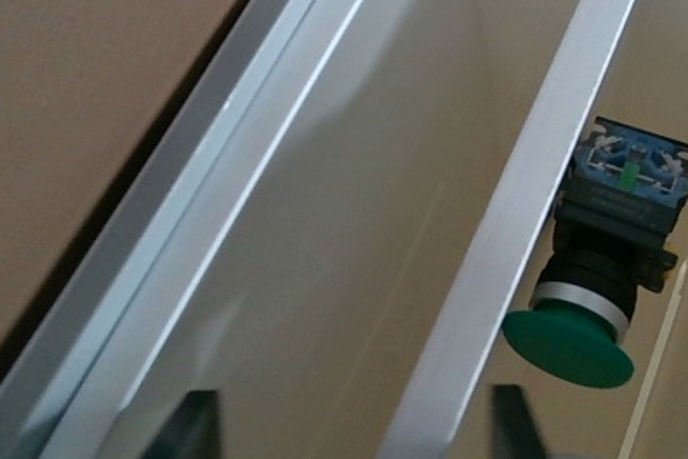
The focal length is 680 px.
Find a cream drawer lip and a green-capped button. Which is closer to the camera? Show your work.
Cream drawer lip: at (534, 192), depth ≈ 14.7 cm
Green-capped button: at (586, 322), depth ≈ 18.3 cm
Comparison: 14.7 < 18.3
Closer to the camera: cream drawer lip
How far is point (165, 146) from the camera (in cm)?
15.6
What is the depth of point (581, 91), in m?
0.16
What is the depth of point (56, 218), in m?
0.14
